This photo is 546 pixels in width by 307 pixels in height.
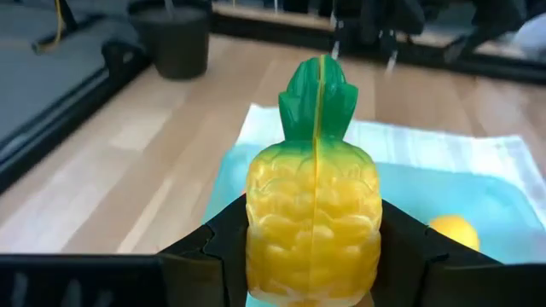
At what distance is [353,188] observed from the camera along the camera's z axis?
72mm

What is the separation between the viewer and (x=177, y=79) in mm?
444

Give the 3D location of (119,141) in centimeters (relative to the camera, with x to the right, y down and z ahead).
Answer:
(-19.4, -1.8, 34.1)

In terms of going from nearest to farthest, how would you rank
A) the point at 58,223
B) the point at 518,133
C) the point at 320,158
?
1. the point at 320,158
2. the point at 58,223
3. the point at 518,133

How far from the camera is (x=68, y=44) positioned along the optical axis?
2.141 metres

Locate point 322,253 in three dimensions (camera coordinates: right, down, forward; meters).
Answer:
(0.012, 0.025, 0.071)

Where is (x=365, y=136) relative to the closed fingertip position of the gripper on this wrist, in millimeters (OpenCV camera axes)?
(112, -47, 265)

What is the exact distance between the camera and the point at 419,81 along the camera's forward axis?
0.495 m

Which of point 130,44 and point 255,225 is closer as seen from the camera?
point 255,225

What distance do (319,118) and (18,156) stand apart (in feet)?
1.174

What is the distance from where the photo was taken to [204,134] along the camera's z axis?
1.185 feet

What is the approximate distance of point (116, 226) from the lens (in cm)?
26.2

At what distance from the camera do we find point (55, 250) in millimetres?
241

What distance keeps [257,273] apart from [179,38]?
1.305 ft

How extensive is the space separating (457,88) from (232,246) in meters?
0.556

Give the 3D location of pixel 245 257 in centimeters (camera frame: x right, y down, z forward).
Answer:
(-0.9, 3.0, 8.2)

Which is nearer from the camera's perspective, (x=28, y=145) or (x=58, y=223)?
(x=58, y=223)

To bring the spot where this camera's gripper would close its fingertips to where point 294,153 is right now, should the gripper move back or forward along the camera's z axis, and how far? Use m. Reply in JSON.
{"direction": "back", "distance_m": 0.033}

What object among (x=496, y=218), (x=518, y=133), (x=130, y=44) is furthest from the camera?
(x=130, y=44)

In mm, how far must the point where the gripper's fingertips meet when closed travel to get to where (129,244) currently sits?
210

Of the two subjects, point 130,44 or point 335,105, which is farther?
point 130,44

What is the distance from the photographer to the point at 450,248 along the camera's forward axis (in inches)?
2.45

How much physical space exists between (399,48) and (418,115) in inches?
7.30

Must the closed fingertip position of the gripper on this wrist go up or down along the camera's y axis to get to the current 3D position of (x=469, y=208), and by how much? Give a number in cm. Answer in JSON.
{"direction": "down", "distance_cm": 2.9}

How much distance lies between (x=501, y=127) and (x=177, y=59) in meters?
0.500

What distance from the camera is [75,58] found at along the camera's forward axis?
2001 millimetres

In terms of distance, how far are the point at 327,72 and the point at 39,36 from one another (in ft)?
9.879
